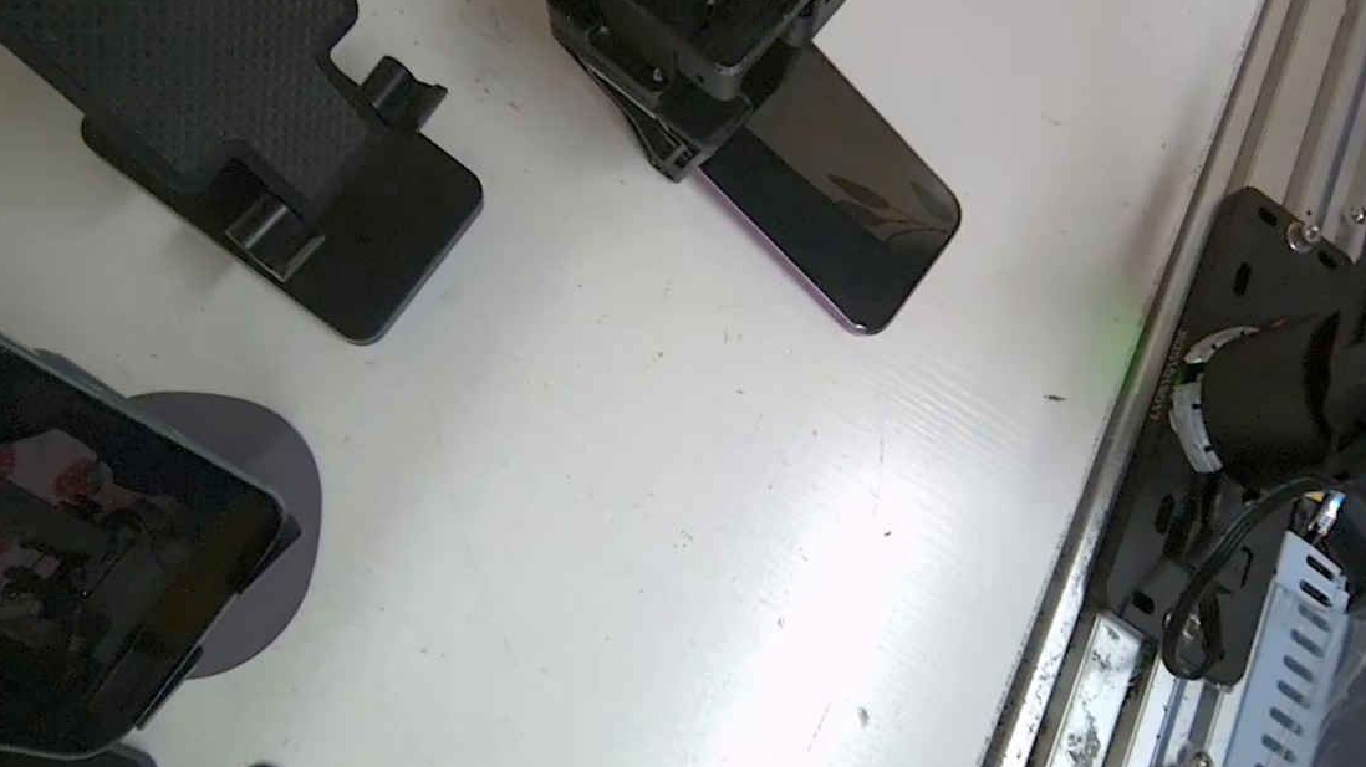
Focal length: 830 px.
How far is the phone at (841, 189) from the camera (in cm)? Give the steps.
Physical size: about 7.0 cm
Endpoints: (778, 251), (898, 135)
Size in the image = sqrt((898 - 778)^2 + (251 - 135)^2) = 167 px
Distance from the camera = focal length * physical size / size in the image = 830 * 7.0 / 167 = 34.8 cm
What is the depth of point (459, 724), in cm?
27.1
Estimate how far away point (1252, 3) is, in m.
0.42
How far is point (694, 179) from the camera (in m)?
0.33
